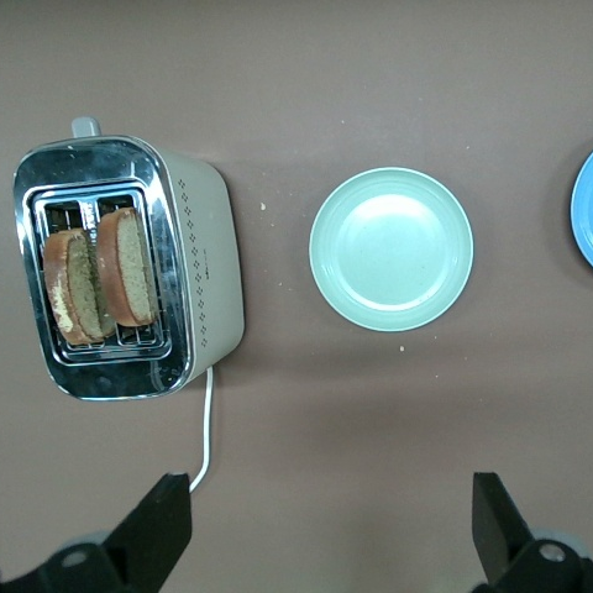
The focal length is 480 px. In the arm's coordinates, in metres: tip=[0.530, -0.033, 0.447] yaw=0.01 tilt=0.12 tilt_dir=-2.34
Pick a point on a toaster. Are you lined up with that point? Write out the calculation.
Toaster: at (69, 182)
Going straight down, the gripper lands at: (385, 290)
Gap right in the picture ≈ -0.280 m
Gap up in the picture ≈ 0.127 m
Picture right, in the arm's axes = (cos(yaw), sin(yaw)) = (cos(0.01), sin(0.01)) = (1.000, 0.010)
Picture up, in the arm's axes = (-sin(yaw), cos(yaw)) = (-0.010, 1.000)
Move = gap right × picture right + gap up × picture up = -0.280 × (1.000, 0.010) + 0.127 × (-0.010, 1.000) = (-0.281, 0.124) m
New position = tip + move = (0.530, -0.033) + (-0.281, 0.124) = (0.249, 0.091) m
Length of the move = √((-0.281)² + 0.124²) = 0.307 m
Lined up (within 0.02 m)? 0.307 ≥ 0.02, so no
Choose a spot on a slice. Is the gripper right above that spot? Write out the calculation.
Slice: at (125, 271)
Going straight down, the gripper lands at: (385, 290)
Gap right in the picture ≈ -0.214 m
Gap up in the picture ≈ 0.048 m
Picture right, in the arm's axes = (cos(yaw), sin(yaw)) = (cos(0.01), sin(0.01)) = (1.000, 0.010)
Picture up, in the arm's axes = (-sin(yaw), cos(yaw)) = (-0.010, 1.000)
Move = gap right × picture right + gap up × picture up = -0.214 × (1.000, 0.010) + 0.048 × (-0.010, 1.000) = (-0.214, 0.046) m
New position = tip + move = (0.530, -0.033) + (-0.214, 0.046) = (0.316, 0.013) m
Length of the move = √((-0.214)² + 0.046²) = 0.219 m
Lined up (within 0.02 m)? 0.219 ≥ 0.02, so no
